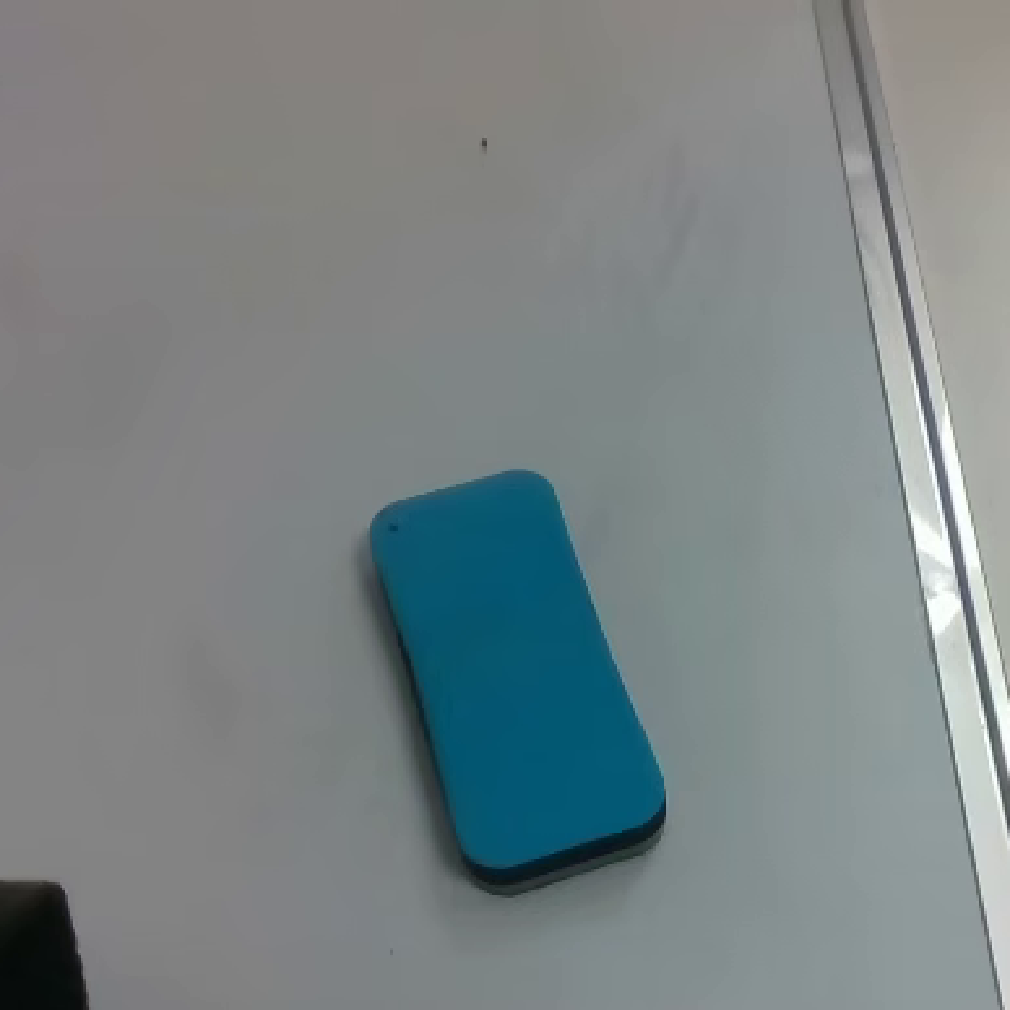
For a two-finger grasp, how wide is the eraser? Use inches. -> 2.1
